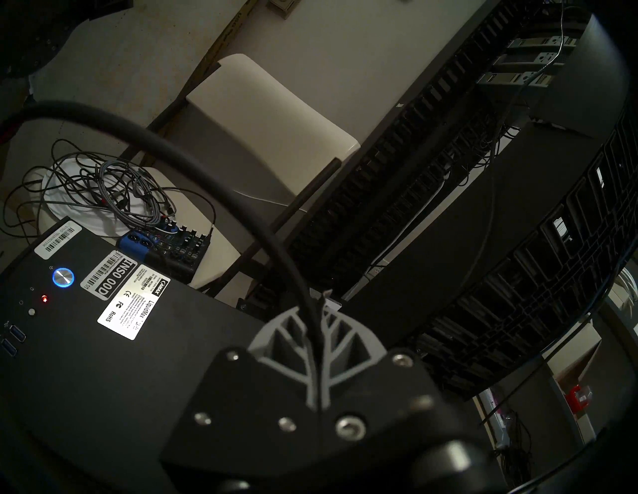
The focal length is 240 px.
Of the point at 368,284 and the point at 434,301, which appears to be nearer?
the point at 434,301

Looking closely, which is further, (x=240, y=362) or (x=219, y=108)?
(x=219, y=108)

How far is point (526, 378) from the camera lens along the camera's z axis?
1.202ft

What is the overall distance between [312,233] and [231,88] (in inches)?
23.65

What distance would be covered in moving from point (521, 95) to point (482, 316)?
1.934 ft

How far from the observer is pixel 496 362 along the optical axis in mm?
381

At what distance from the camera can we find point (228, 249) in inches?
24.98

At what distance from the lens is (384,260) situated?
118.6 cm

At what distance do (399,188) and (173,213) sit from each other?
2.493 ft

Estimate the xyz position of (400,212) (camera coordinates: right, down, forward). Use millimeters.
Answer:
(343, -116, 973)

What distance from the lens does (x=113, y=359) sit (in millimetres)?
138

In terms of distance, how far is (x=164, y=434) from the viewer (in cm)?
12.7

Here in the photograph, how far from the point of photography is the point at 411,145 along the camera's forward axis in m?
0.85

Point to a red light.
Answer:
(44, 299)

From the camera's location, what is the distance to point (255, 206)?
1.07 metres

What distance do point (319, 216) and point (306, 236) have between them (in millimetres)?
106

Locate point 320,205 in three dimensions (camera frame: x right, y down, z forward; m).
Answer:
(0.020, -0.146, 0.982)

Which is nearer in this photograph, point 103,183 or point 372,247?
point 103,183

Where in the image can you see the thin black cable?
(241, 206)
